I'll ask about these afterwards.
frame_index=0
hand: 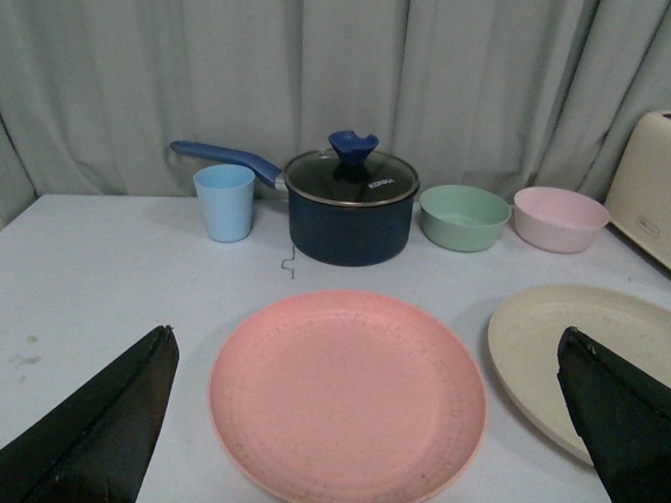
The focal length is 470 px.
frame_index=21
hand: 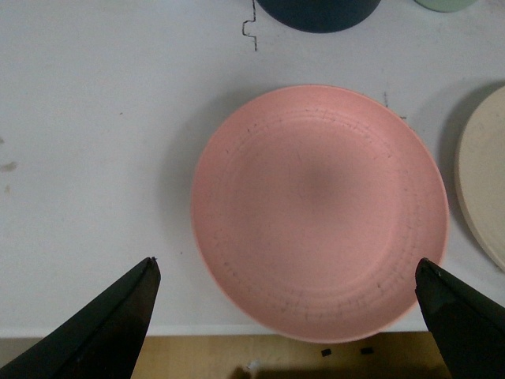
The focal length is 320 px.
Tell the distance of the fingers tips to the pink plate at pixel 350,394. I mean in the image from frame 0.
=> It's 33.2 cm.
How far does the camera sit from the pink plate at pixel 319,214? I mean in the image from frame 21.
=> Looks like 29.6 cm.
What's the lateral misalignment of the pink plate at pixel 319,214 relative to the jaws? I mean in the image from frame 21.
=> 5.5 cm right to line up with the pink plate at pixel 319,214.
